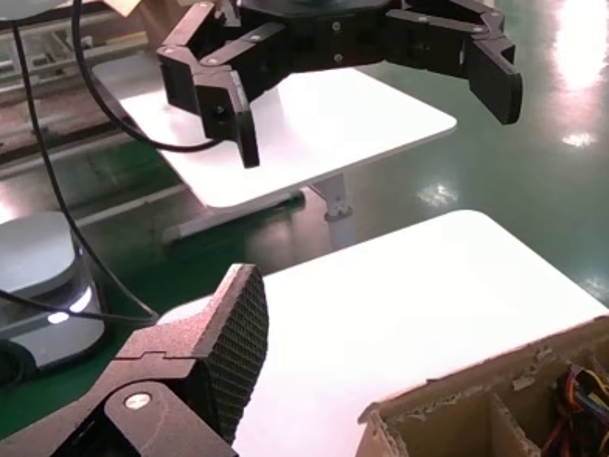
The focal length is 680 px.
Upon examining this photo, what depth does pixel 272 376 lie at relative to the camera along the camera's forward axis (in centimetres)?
92.6

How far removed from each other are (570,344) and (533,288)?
518mm

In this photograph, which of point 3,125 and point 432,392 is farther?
point 3,125

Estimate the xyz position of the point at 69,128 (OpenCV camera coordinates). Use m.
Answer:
(-0.736, -0.320, 2.373)

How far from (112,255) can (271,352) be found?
1.60m

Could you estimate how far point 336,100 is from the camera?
177.0cm

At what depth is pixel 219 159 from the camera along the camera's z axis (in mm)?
1553

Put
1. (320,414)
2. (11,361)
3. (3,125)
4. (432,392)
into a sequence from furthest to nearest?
1. (3,125)
2. (11,361)
3. (320,414)
4. (432,392)

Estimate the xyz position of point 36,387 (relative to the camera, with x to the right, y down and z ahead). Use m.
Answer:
(-0.684, 0.420, 1.923)

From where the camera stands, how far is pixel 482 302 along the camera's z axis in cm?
98.7

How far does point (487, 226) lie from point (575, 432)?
2.319ft

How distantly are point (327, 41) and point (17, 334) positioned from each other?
1744 millimetres

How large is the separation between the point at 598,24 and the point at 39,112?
3.13 metres

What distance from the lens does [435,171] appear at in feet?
8.82

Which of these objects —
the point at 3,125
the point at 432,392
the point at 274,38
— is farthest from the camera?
the point at 3,125

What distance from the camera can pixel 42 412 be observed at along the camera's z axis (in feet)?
6.06

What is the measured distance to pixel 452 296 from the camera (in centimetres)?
100.8

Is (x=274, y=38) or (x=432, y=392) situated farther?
(x=432, y=392)

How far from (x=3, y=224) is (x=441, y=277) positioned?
58.99 inches

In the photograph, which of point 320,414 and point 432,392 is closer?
point 432,392

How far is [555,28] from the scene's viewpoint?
154.50 inches

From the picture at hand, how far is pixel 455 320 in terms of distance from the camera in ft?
3.15

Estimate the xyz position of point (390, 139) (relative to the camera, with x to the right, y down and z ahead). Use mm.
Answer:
(197, -200, 1517)
